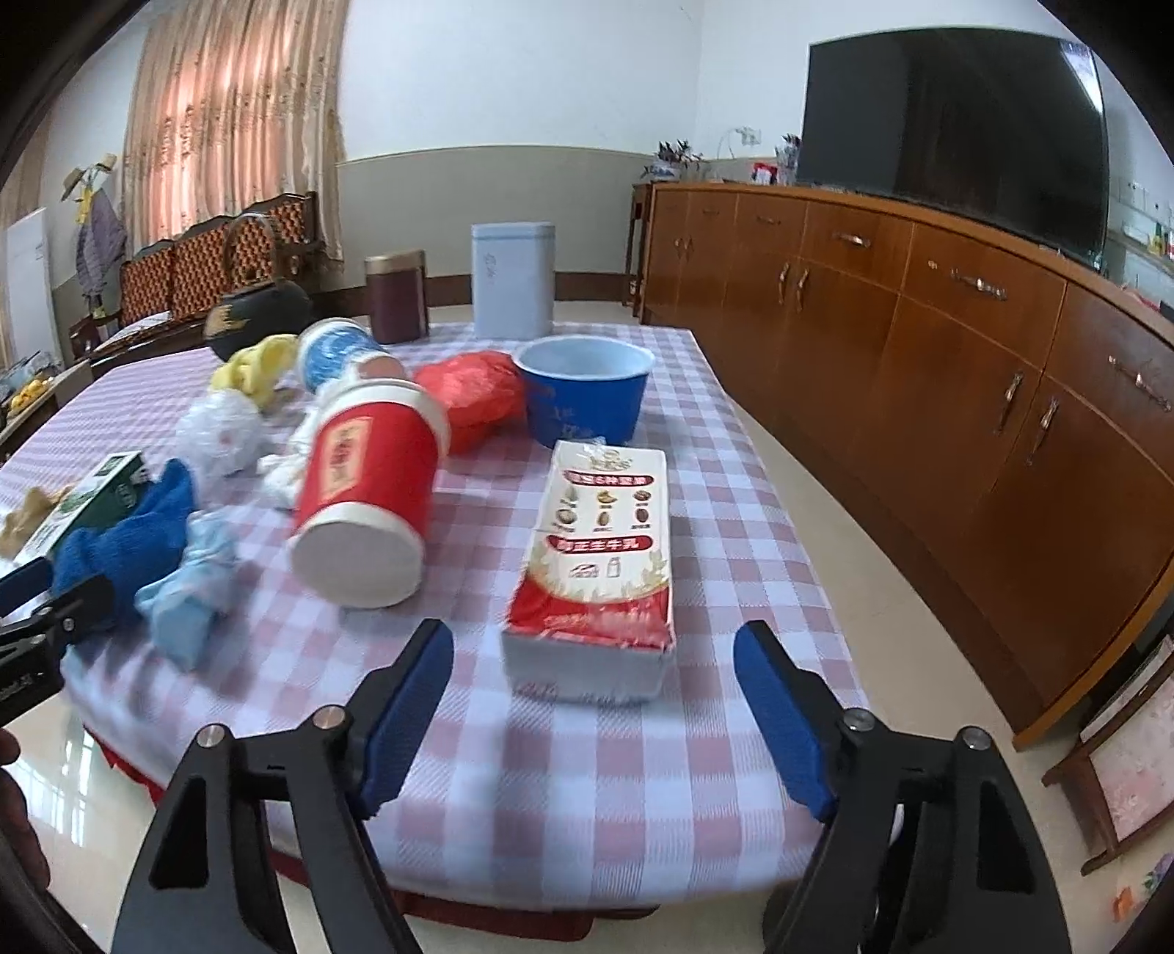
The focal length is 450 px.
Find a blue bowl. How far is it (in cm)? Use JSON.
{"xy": [585, 382], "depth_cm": 23.2}
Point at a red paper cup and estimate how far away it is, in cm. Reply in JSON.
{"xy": [381, 445], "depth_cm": 15.8}
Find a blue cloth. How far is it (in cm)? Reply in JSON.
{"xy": [210, 588], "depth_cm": 13.3}
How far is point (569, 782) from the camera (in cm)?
11.7
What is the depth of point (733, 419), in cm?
32.0
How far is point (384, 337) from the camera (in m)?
0.43
